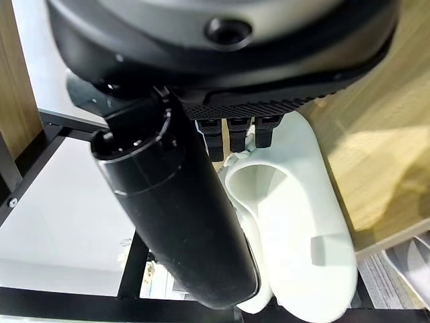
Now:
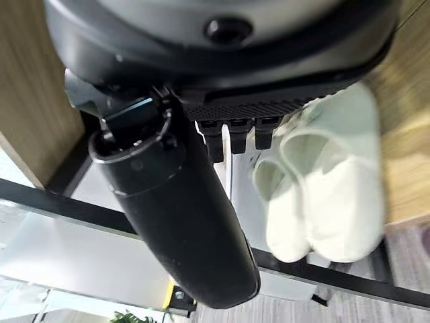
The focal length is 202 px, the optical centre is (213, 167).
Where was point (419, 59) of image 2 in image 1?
hidden
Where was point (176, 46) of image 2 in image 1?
on the gripper
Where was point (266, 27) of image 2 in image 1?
on the gripper
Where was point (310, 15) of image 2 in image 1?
on the gripper
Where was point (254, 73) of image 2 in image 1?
on the gripper
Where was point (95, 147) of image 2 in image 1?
on the gripper
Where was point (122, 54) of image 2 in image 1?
on the gripper
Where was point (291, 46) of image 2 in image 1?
on the gripper
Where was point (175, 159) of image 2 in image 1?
on the gripper
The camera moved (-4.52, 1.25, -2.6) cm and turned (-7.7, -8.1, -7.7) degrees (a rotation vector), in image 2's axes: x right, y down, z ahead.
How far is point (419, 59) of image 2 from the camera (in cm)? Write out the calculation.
Match in image 1: hidden, so can't triangulate
Depth ≈ 17.4 cm
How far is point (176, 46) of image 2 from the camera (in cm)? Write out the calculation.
Match in image 1: it moves with the camera, so can't triangulate
Depth ≈ 4.5 cm
